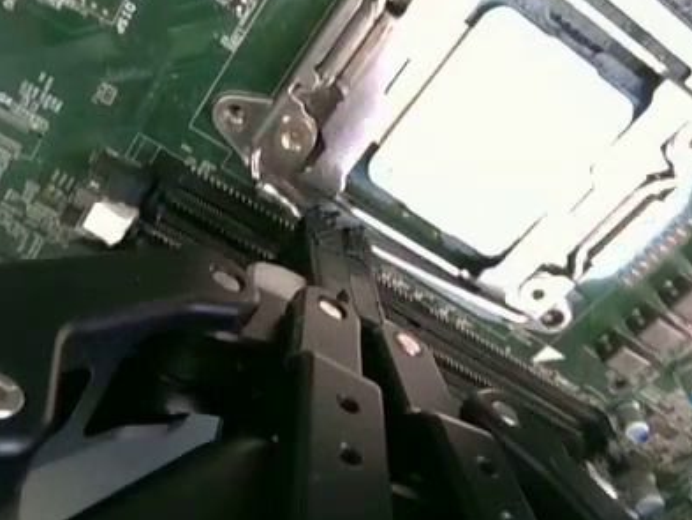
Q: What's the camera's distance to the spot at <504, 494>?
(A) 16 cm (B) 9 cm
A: (B) 9 cm
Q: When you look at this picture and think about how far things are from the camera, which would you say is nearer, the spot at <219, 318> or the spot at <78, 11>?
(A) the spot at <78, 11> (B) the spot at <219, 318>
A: (B) the spot at <219, 318>
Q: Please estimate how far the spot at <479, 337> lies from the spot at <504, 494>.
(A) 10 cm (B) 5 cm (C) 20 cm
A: (A) 10 cm
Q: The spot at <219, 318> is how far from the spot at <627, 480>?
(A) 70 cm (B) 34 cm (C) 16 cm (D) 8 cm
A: (C) 16 cm
